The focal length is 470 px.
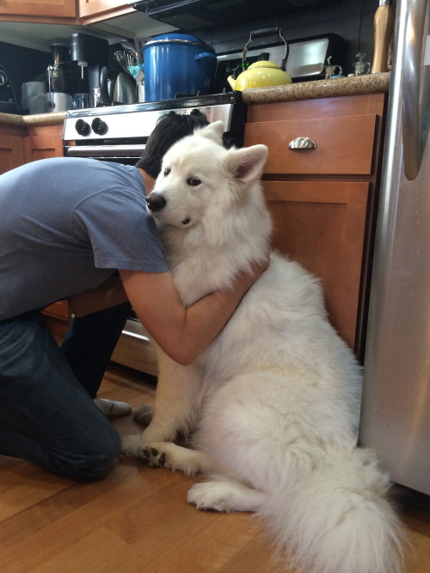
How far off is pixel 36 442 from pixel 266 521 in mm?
743

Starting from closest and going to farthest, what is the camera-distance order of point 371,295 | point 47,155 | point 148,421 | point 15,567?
1. point 15,567
2. point 371,295
3. point 148,421
4. point 47,155

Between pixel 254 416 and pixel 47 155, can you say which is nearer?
pixel 254 416

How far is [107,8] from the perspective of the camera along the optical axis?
298 centimetres

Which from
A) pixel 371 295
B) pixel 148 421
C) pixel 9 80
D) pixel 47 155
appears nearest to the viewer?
pixel 371 295

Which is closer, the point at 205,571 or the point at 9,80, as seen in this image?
the point at 205,571

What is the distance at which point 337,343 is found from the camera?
154 cm

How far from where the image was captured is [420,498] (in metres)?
1.36

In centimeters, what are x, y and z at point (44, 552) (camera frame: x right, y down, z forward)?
(-43, 67, 116)

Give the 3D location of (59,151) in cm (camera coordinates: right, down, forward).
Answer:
(-89, -78, 268)

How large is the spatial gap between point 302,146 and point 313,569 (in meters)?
1.30

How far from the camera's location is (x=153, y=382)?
2236 millimetres

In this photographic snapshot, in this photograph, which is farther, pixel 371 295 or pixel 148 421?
pixel 148 421

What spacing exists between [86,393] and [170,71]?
1675 millimetres

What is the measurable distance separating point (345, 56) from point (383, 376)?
1843mm

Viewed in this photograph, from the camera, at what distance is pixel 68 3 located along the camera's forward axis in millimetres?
3109

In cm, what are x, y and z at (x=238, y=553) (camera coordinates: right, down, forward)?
(6, 68, 118)

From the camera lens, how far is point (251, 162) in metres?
1.38

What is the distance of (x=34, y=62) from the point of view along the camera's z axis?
376 centimetres

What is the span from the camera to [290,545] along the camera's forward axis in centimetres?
115

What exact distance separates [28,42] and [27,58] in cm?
12

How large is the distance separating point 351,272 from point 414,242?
470 mm

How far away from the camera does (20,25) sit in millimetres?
3338
